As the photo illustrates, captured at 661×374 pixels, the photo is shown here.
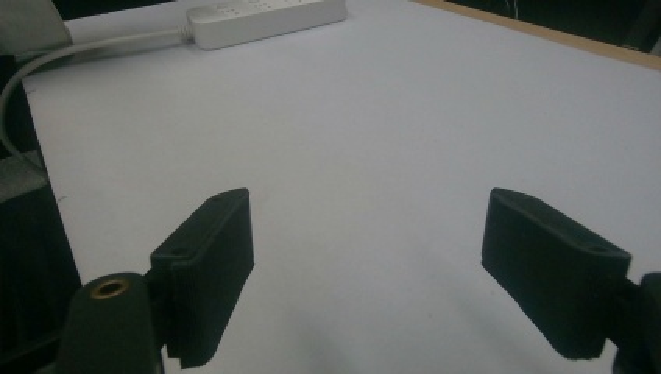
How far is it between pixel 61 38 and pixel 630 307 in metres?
0.516

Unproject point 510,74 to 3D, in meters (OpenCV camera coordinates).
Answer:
(0.184, -0.115, 0.344)

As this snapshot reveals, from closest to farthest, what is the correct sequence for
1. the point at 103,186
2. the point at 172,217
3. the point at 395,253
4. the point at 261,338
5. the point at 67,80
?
1. the point at 261,338
2. the point at 395,253
3. the point at 172,217
4. the point at 103,186
5. the point at 67,80

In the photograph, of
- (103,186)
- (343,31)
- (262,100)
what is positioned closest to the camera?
(103,186)

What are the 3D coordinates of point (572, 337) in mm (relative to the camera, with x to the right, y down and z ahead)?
(53, 33, 73)

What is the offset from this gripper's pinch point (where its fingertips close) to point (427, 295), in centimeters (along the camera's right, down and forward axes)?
(4.1, 4.9, 5.9)

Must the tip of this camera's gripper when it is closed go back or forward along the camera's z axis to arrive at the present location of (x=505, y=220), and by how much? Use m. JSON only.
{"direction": "back", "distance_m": 0.022}

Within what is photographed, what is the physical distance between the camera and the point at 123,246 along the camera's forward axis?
0.641ft

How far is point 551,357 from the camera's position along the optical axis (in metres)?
0.149

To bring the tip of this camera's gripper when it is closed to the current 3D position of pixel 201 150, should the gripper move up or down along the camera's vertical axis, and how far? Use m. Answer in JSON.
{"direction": "up", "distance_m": 0.034}

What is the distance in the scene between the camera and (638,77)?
13.14 inches

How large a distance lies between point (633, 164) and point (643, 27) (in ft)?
5.011

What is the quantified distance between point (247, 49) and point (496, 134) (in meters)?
0.294

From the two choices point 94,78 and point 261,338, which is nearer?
point 261,338

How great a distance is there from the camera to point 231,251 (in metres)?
0.080

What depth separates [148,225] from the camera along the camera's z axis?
207 millimetres

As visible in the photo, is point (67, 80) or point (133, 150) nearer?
point (133, 150)

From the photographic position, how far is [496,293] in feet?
0.561

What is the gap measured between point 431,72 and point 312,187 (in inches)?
8.06

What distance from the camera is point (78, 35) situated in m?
0.443

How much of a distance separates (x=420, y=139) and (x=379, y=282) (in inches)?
5.22

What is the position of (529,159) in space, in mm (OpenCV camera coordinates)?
(145, -20, 246)

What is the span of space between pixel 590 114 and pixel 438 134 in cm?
13.9

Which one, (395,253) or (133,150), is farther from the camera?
(133,150)

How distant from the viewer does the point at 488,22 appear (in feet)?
1.502

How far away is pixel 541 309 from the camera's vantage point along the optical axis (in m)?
0.081

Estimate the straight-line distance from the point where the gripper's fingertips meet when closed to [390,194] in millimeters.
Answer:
115
